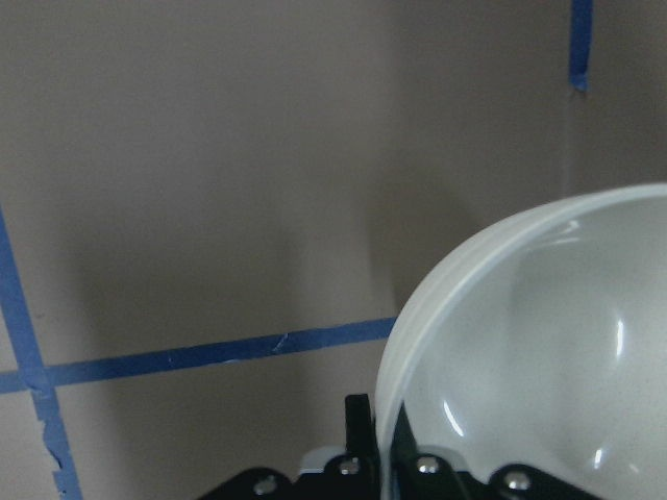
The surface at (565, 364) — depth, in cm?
20.7 centimetres.
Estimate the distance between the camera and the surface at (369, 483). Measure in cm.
10.7 centimetres.
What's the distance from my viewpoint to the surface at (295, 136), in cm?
19.5 centimetres.
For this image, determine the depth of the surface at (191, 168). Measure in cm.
19.3 centimetres.
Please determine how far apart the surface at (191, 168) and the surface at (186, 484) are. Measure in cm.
14.9 centimetres.
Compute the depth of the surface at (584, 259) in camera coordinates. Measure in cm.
19.7 centimetres.
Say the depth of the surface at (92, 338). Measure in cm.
20.5 centimetres.
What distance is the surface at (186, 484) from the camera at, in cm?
23.0 centimetres.
